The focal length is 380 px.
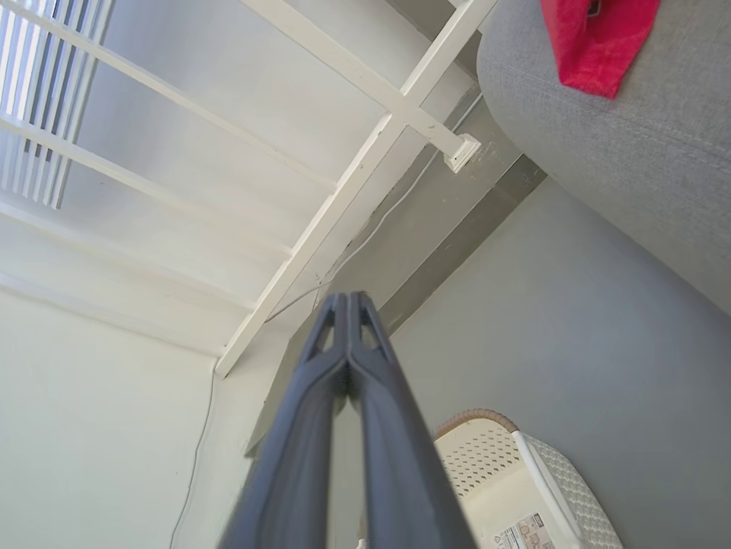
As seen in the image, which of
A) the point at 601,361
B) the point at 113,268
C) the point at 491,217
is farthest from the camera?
the point at 113,268

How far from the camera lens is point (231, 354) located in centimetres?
106.5

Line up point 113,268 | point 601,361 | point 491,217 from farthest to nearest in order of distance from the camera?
point 113,268 > point 491,217 > point 601,361

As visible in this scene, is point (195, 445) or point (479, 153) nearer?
point (479, 153)

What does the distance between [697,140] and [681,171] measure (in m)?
0.026

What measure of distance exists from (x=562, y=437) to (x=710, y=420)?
5.86 inches

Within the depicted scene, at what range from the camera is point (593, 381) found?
0.472 meters

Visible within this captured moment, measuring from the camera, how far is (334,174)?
0.855m

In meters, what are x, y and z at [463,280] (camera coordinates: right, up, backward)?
(0.178, -0.012, -0.701)

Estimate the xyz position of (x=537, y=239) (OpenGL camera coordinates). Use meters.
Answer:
(0.271, 0.055, -0.609)

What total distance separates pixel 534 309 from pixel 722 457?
0.257 m

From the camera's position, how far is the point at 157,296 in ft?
3.219

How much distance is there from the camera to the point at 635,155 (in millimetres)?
246

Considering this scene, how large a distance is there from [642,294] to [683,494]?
8.35 inches

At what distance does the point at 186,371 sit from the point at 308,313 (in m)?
0.397

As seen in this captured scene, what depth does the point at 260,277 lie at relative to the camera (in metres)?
1.020

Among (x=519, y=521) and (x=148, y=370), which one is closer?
(x=519, y=521)

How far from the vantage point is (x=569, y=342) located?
512mm

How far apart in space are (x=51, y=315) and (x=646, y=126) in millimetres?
1144

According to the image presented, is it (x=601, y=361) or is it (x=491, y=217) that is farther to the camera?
(x=491, y=217)

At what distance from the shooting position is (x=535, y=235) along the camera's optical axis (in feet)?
2.012

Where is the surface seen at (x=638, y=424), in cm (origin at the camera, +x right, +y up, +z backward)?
(29.6, -16.3, -42.1)

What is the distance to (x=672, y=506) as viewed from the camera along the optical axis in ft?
1.222
